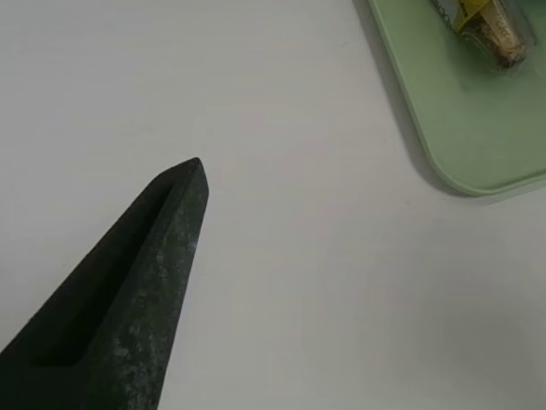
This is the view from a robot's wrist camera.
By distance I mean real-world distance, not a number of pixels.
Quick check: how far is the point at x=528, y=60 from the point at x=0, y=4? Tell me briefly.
Around 12.3 inches, point to point.
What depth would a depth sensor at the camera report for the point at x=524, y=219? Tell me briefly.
The camera is 13.4 inches from the point at x=524, y=219.
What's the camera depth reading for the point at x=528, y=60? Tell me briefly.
I'd say 14.4 inches.
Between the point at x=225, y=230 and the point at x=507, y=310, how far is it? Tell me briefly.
Close to 6.4 inches.
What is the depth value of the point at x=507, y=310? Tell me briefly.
Its depth is about 12.8 inches.
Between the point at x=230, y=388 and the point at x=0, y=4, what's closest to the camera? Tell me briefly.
The point at x=230, y=388, it seems.
